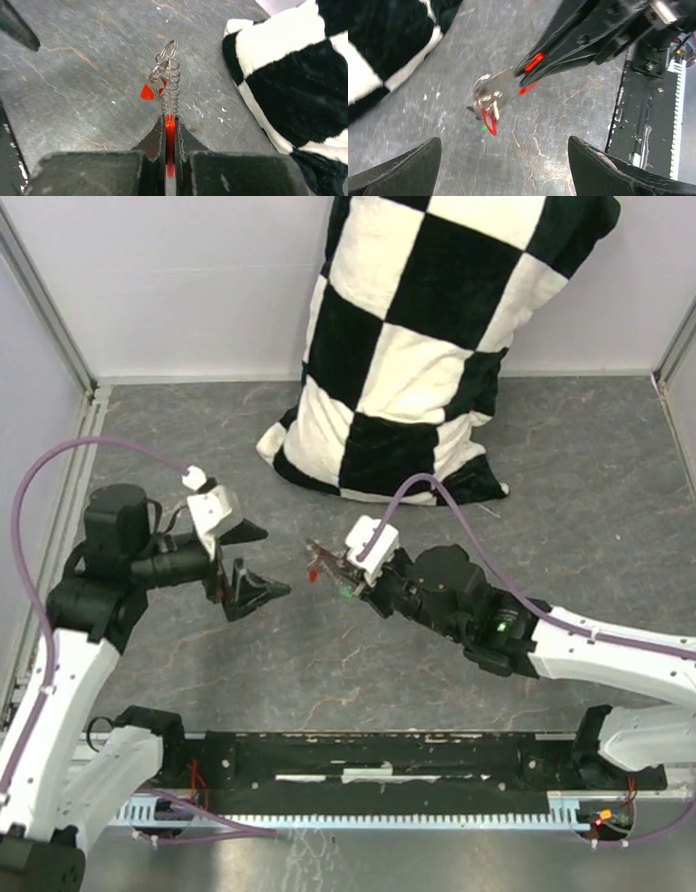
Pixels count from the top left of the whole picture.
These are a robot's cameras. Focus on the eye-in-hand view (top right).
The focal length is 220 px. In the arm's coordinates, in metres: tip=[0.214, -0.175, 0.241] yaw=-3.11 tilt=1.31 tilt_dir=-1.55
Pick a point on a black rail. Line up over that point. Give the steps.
Black rail: at (647, 117)
Where the gripper would land: (501, 183)
Error right in the picture ≈ 0.287 m
Error up in the picture ≈ 0.122 m
Picture right, in the arm's axes = (cos(yaw), sin(yaw)) = (cos(-3.11), sin(-3.11)) = (-1.000, -0.032)
Picture up, in the arm's axes = (-sin(yaw), cos(yaw)) = (0.032, -1.000)
Move = error right * picture right + error up * picture up = 0.287 * (-1.000, -0.032) + 0.122 * (0.032, -1.000) = (-0.283, -0.131) m
New position = tip + move = (0.214, -0.175) + (-0.283, -0.131) = (-0.069, -0.306) m
Length of the move = sqrt((-0.283)^2 + (-0.131)^2) = 0.312 m
Lined up before the move (within 0.02 m)? 0.312 >= 0.02, so no
